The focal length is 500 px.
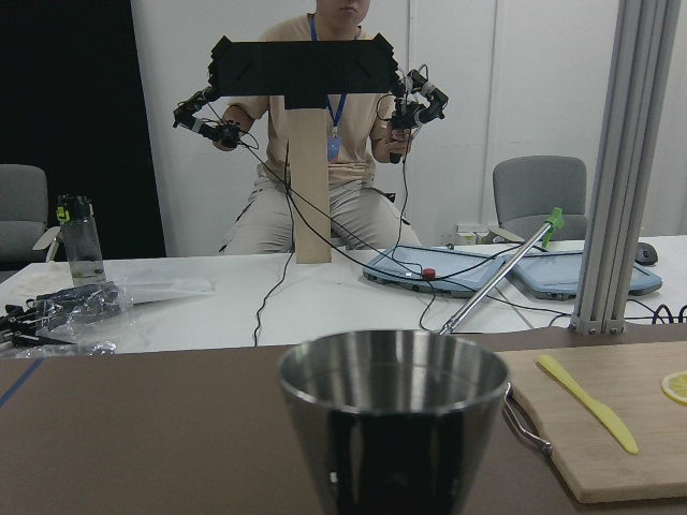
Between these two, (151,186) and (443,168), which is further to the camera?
(443,168)

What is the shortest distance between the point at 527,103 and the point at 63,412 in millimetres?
2545

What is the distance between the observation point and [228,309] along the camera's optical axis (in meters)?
1.071

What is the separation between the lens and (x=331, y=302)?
1.097 m

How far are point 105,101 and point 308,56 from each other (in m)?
1.467

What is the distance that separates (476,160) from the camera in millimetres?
2624

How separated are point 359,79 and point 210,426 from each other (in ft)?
2.907

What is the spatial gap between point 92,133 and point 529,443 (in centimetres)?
230.1

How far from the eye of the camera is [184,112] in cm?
138.2

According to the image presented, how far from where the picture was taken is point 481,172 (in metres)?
2.650

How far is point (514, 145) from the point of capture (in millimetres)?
2622

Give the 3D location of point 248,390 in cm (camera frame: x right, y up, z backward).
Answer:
(-11.8, -16.0, -61.7)

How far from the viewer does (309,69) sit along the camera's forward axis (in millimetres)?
1153

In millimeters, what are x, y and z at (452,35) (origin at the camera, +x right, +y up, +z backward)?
(521, 1080, -2400)

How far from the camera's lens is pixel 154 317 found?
103.7cm

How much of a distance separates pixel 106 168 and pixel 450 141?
167.4 cm

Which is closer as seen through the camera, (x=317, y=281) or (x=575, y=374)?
(x=575, y=374)

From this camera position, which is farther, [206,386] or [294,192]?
[294,192]

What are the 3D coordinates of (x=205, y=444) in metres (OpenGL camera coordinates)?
(-0.147, -0.196, -0.529)

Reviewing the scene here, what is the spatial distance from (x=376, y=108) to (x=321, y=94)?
1.612ft

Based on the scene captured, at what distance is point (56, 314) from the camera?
0.925 meters

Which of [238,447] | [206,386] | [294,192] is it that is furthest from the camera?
[294,192]

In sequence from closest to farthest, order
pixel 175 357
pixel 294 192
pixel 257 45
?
pixel 175 357
pixel 257 45
pixel 294 192
